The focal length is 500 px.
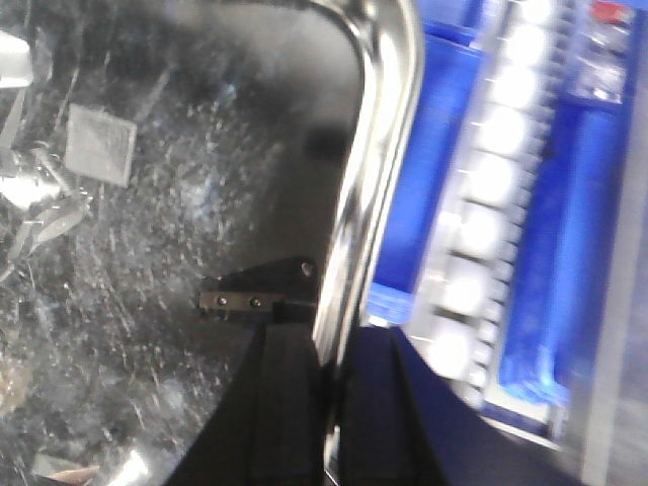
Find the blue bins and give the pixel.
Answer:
[430,141]

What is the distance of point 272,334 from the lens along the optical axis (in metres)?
0.106

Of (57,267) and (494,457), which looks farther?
(57,267)

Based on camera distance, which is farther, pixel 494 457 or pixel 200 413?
pixel 200 413

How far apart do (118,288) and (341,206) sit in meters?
0.098

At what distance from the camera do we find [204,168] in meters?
0.186

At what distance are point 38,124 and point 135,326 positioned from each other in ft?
0.279

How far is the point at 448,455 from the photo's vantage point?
6.7cm

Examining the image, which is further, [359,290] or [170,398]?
[170,398]

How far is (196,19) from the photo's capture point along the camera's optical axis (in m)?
0.172

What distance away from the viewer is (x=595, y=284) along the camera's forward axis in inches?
11.00

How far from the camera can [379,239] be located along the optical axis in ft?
0.428

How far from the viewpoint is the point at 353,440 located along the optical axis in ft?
0.252

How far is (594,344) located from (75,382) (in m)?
0.248

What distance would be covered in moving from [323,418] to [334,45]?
115 mm

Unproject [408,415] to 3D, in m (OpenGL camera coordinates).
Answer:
(0.014, -0.031, -0.082)

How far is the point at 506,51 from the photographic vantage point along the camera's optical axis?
0.333 metres

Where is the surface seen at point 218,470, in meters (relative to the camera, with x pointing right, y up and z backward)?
(-0.014, -0.033, -0.068)
